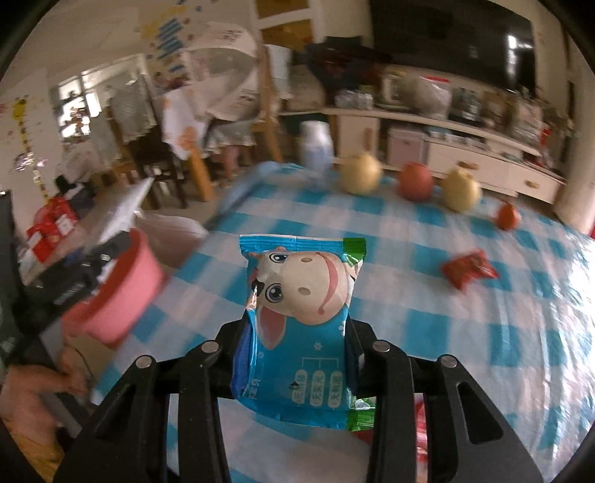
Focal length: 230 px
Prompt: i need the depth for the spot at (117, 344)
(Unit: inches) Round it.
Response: Around 10 inches.

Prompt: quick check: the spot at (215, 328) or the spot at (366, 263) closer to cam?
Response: Pretty sure it's the spot at (215, 328).

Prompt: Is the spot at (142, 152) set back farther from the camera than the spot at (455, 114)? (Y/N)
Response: Y

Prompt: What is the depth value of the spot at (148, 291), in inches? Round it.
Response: Somewhere near 11 inches.

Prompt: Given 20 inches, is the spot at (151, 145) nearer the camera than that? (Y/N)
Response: N

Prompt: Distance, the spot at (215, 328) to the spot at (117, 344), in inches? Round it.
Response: Estimated: 7 inches.

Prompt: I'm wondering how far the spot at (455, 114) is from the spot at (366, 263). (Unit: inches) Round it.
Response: About 53 inches.

